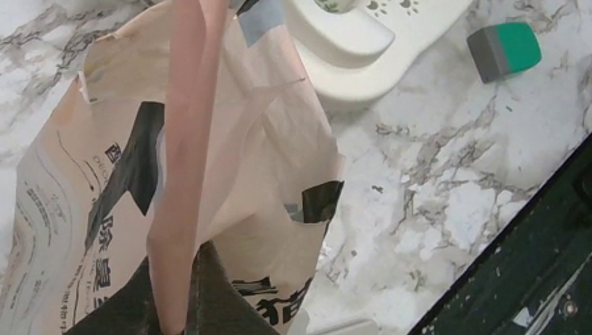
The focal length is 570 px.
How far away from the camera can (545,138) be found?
518mm

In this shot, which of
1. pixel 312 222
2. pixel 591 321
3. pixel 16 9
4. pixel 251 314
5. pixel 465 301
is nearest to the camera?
pixel 251 314

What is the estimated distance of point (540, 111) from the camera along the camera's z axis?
522 mm

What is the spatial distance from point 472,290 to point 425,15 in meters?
0.212

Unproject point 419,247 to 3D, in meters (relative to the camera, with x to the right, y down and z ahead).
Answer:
(0.090, 0.061, 0.447)

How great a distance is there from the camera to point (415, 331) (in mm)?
435

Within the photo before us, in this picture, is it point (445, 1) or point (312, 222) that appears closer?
point (312, 222)

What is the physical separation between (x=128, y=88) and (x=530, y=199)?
40.8 cm

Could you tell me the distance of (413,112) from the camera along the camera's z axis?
47.1 centimetres

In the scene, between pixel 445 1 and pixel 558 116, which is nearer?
pixel 445 1

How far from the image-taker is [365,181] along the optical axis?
440mm

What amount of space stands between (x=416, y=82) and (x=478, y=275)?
0.159m

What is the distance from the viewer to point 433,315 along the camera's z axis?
0.442 meters

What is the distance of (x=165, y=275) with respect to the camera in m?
0.102

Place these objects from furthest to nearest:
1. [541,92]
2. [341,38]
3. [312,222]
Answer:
1. [541,92]
2. [341,38]
3. [312,222]

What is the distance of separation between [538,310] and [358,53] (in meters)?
0.271

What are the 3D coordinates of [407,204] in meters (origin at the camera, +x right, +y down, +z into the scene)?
(0.082, 0.028, 0.450)

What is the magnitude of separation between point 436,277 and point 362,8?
0.683 feet

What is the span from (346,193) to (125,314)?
1.144 feet

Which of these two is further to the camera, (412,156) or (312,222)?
(412,156)

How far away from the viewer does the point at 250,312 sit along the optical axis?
0.093 meters

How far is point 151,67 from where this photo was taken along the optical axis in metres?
0.184

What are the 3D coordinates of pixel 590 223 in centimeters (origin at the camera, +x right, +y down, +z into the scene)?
(24.2, 4.8, 51.3)
